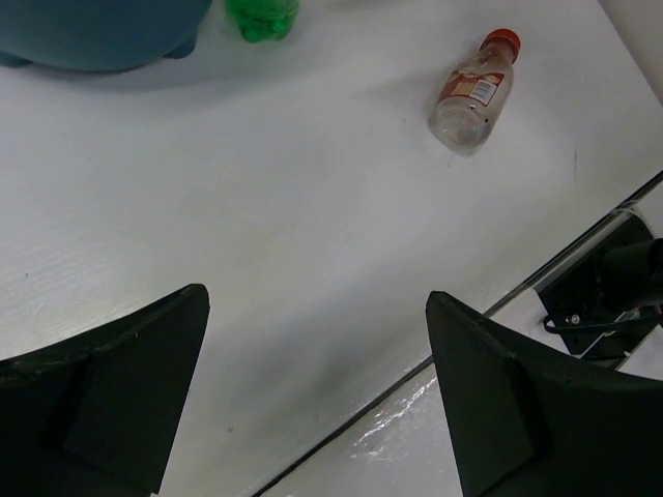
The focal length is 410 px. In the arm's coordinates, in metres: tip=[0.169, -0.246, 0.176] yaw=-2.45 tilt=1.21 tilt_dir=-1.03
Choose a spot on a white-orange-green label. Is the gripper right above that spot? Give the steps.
White-orange-green label: at (480, 87)
Going straight down, the gripper lands at: (240, 335)
Error right in the image ≈ 0.192 m
Error up in the image ≈ 0.226 m
Image right, in the arm's axes = (cos(yaw), sin(yaw)) = (cos(-2.45), sin(-2.45)) = (-0.770, -0.638)
Image up, in the arm's axes = (-sin(yaw), cos(yaw)) = (0.638, -0.770)
Move = error right × image right + error up × image up = 0.192 × (-0.770, -0.638) + 0.226 × (0.638, -0.770) = (-0.004, -0.297) m
New position = tip + move = (0.169, -0.246) + (-0.004, -0.297) = (0.165, -0.543) m
Distance to move = √((-0.004)² + (-0.297)²) = 0.297 m
Lined up (within 0.02 m)? 0.297 ≥ 0.02, so no
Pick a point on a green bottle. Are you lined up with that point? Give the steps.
Green bottle: at (263, 20)
Going straight down, the gripper lands at: (240, 335)
Error right in the image ≈ -0.006 m (measured in the arm's xy plane; from this camera angle, the point appears right of the landing spot)
Error up in the image ≈ 0.249 m
Image right, in the arm's axes = (cos(yaw), sin(yaw)) = (cos(-2.45), sin(-2.45)) = (-0.770, -0.638)
Image up, in the arm's axes = (-sin(yaw), cos(yaw)) = (0.638, -0.770)
Move = error right × image right + error up × image up = -0.006 × (-0.770, -0.638) + 0.249 × (0.638, -0.770) = (0.163, -0.188) m
New position = tip + move = (0.169, -0.246) + (0.163, -0.188) = (0.332, -0.434) m
Distance to move = √(0.163² + (-0.188)²) = 0.249 m
Lined up (within 0.02 m)? 0.249 ≥ 0.02, so no
